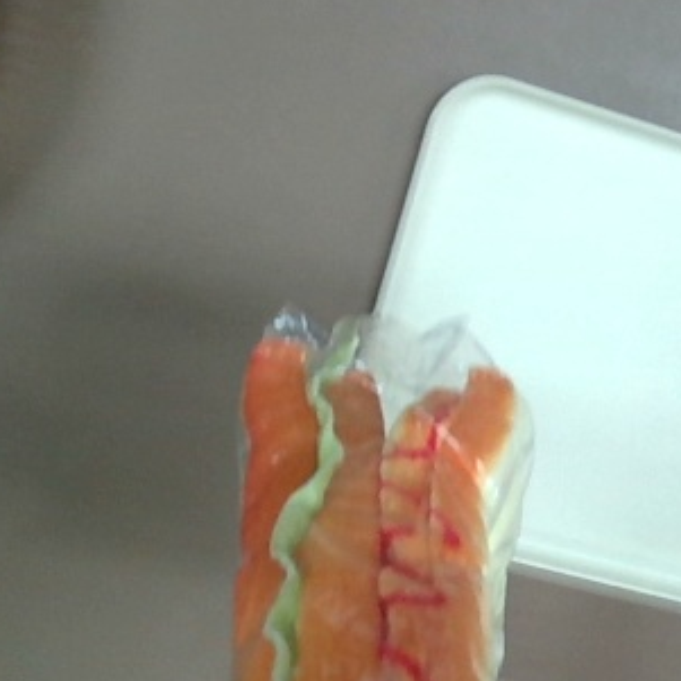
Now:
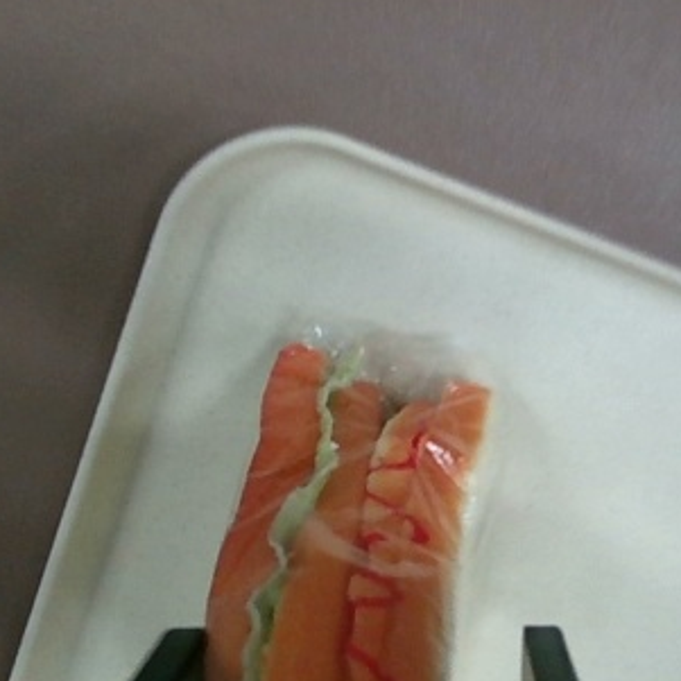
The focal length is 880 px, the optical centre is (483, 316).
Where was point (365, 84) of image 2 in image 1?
[510, 61]
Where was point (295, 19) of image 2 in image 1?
[477, 33]
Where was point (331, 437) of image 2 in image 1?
moved
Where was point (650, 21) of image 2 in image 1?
[638, 20]
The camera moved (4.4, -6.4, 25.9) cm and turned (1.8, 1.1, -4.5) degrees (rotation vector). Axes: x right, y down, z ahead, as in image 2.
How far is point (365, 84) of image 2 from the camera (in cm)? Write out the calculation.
Same point in image 1: (510, 61)
Lens distortion: small
With the camera's turn undone = (510, 61) rotated by (-1.8, -1.1, 4.5) degrees = (512, 93)
Disparity in x = 512 - 365 = 147 px
Pixels from centre = 512 - 483 = 29 px
Depth = (focal length * move right - pixels from centre * move ahead) / disparity = (880 * 4.4 - 29 * 25.9) / 147 = (3872 - 751.1) / 147 = 3120.9 / 147 = 21.2 cm
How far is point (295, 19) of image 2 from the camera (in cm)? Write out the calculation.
Same point in image 1: (477, 33)
Lens distortion: small
With the camera's turn undone = (477, 33) rotated by (-1.8, -1.1, 4.5) degrees = (481, 63)
Disparity in x = 481 - 295 = 186 px
Pixels from centre = 481 - 483 = -2 px
Depth = (focal length * move right - pixels from centre * move ahead) / disparity = (880 * 4.4 - (-2) * 25.9) / 186 = (3872 - (-51.8)) / 186 = 3923.8 / 186 = 21.1 cm
